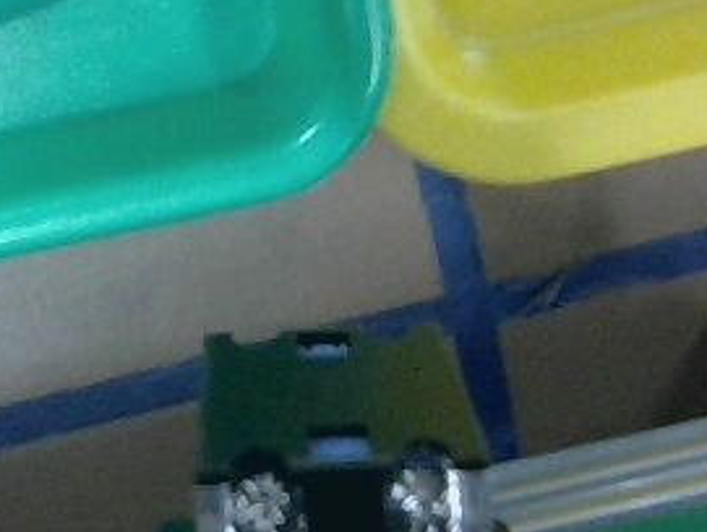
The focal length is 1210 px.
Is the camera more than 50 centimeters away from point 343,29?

nope

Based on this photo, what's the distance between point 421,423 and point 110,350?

roughly 15.2 centimeters

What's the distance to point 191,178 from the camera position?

roughly 22.6 centimeters

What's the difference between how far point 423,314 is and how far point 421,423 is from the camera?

roughly 14.8 centimeters

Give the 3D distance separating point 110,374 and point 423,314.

roughly 7.1 centimeters

